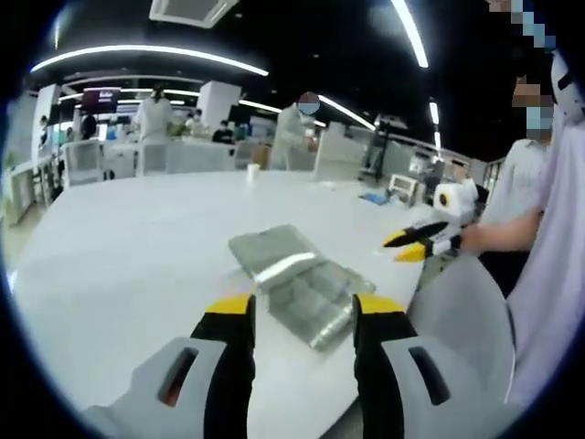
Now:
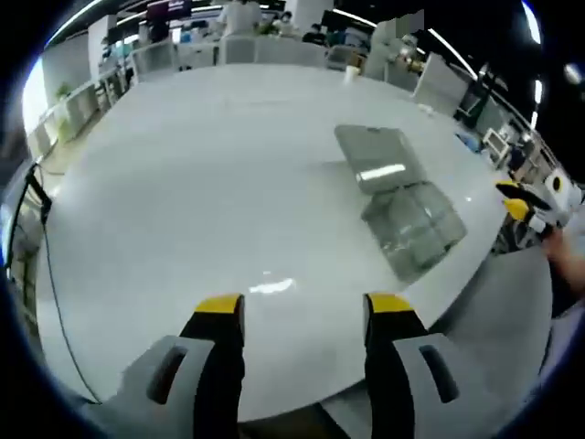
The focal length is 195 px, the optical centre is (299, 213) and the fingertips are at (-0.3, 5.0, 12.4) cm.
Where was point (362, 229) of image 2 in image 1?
[270, 322]
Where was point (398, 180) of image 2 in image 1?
[294, 271]
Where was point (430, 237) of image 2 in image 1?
[335, 310]
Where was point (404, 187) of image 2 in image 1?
[298, 276]
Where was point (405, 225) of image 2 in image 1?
[311, 307]
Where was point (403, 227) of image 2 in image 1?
[309, 309]
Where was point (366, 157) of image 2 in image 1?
[260, 260]
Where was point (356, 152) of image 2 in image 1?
[249, 259]
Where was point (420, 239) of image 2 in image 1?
[327, 313]
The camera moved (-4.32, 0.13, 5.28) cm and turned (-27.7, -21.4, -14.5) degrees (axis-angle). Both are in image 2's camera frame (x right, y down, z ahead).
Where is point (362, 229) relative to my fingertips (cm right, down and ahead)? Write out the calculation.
Match in image 1: (270, 322)
Lens distortion: too large to triangulate
Depth ≈ 25.9 cm
Right of the camera ≈ 8.7 cm
Down from the camera ≈ 2.2 cm
Offset = (right, down, depth) - fingertips = (8.7, 2.2, 25.9) - (-0.3, 5.0, 12.4) = (9.0, -2.8, 13.5) cm
Would the fingertips close on that exact spot? no
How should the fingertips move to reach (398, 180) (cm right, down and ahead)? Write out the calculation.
Match in image 1: (294, 271)
Lens distortion: too large to triangulate
Depth ≈ 28.5 cm
Right of the camera ≈ 16.0 cm
Down from the camera ≈ -5.3 cm
Offset = (right, down, depth) - fingertips = (16.0, -5.3, 28.5) - (-0.3, 5.0, 12.4) = (16.3, -10.3, 16.1) cm
Would the fingertips close on that exact spot? no
